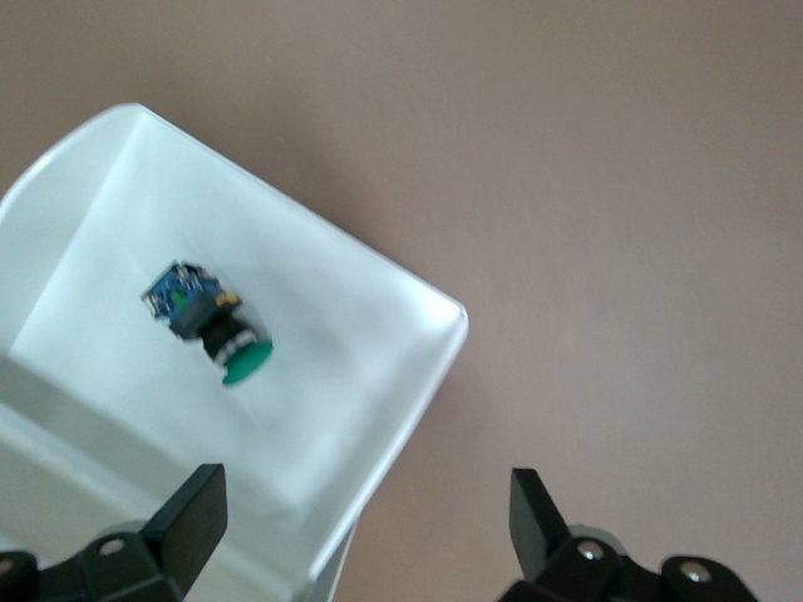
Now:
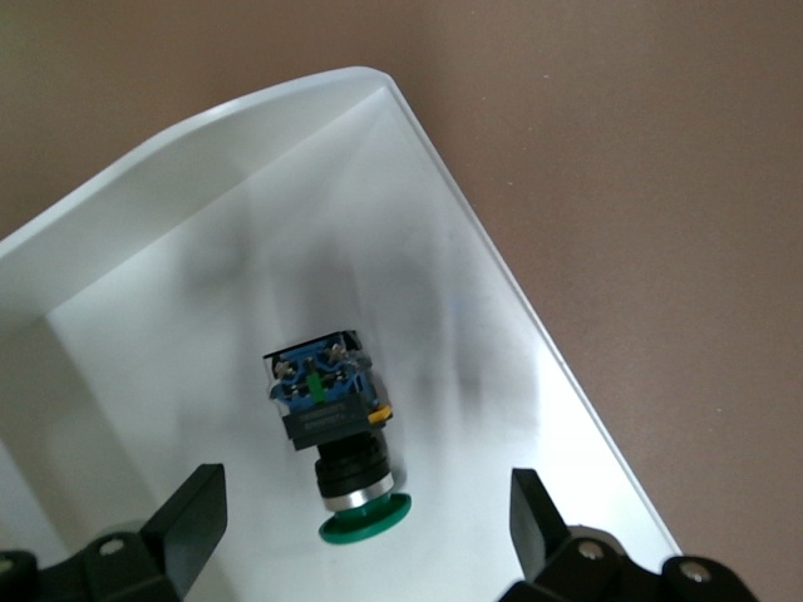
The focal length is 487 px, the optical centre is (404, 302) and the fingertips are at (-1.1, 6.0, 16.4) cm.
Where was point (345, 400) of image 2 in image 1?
[198, 298]
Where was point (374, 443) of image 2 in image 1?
[228, 315]
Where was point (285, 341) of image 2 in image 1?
[150, 284]
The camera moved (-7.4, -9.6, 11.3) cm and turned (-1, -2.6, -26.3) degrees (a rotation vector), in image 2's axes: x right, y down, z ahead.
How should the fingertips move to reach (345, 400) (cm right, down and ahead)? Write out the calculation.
In image 1: (198, 298)
Lens distortion: small
With the camera's turn undone = (198, 298) rotated by (1, 2.6, 26.3) degrees = (247, 205)
Disparity in y = 205 − 400 = -195 px
Pixels from centre = 205 − 302 = -97 px
Depth = (focal length × move down − pixels from centre × move ahead) / disparity = (487 × (-9.6) − (-97) × 11.3) / (-195) = (-4675.2 − (-1096.1)) / (-195) = -3579.1 / (-195) = 18.4 cm
Right of the camera = (x − centre x) × depth / focal length = (345 − 404) × 18.4 / 487 = -2.2 cm
Down from the camera = (y − centre y) × depth / focal length = (400 − 302) × 18.4 / 487 = 3.7 cm
Offset = (right, down, depth) − fingertips = (-2.2, 3.7, 18.4) − (-1.1, 6.0, 16.4) = (-1.1, -2.3, 2.0) cm
Between the fingers? no
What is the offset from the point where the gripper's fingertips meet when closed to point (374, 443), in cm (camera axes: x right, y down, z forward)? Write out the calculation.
In image 1: (228, 315)
Lens distortion: small
With the camera's turn undone = (228, 315) rotated by (1, 2.6, 26.3) degrees = (266, 233)
Disparity in y = 233 − 443 = -210 px
Pixels from centre = 233 − 302 = -69 px
Depth = (focal length × move down − pixels from centre × move ahead) / disparity = (487 × (-9.6) − (-69) × 11.3) / (-210) = (-4675.2 − (-779.7)) / (-210) = -3895.5 / (-210) = 18.6 cm
Right of the camera = (x − centre x) × depth / focal length = (374 − 404) × 18.6 / 487 = -1.1 cm
Down from the camera = (y − centre y) × depth / focal length = (443 − 302) × 18.6 / 487 = 5.4 cm
Offset = (right, down, depth) − fingertips = (-1.1, 5.4, 18.6) − (-1.1, 6.0, 16.4) = (0.0, -0.6, 2.2) cm
Between the fingers? no
